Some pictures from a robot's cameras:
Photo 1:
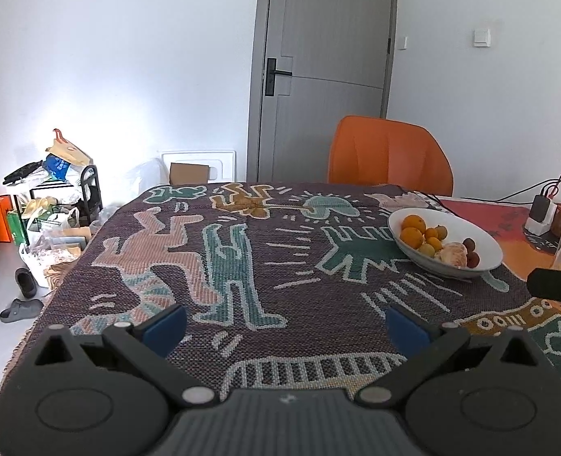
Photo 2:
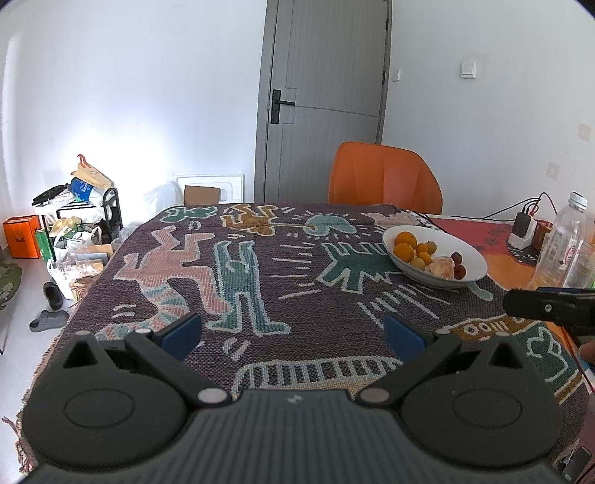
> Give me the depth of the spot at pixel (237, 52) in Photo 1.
156.0 centimetres.
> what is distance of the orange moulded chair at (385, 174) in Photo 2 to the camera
100.3 centimetres.
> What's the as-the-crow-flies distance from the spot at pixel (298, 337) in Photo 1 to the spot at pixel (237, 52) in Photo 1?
173.1 centimetres.
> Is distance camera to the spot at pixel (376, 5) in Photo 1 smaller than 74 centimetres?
No.
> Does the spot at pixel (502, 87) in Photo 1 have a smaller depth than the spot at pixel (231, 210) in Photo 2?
No.
